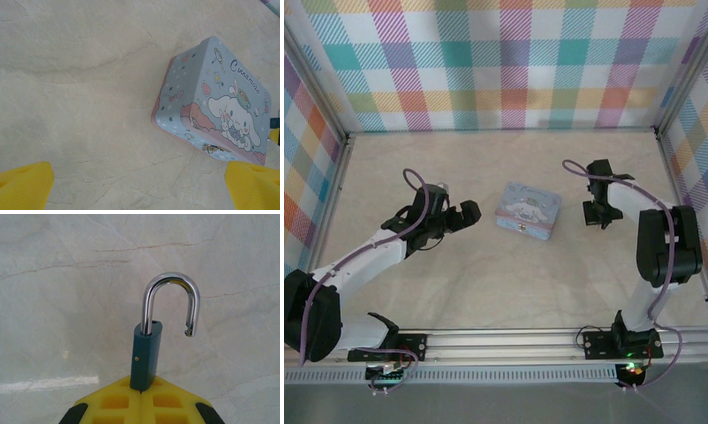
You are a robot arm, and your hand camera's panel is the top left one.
Relative to my fingertips, how far to the side is the small brassy clasp @ x=213, y=149, in inches? Roughly is fine. Use signs: + is right.
+4
how far left or right do the fingers have to go to be in line with the tin @ x=219, y=87
In inches, please. Roughly is fine. Use signs: + is right.
+4
How far forward until the jaws are level with the small brassy clasp @ x=213, y=149, in inches? Roughly is fine.
5
Along the approach direction, how far is the tin @ x=219, y=87 past the fingertips, in inches? Roughly is fine.
5
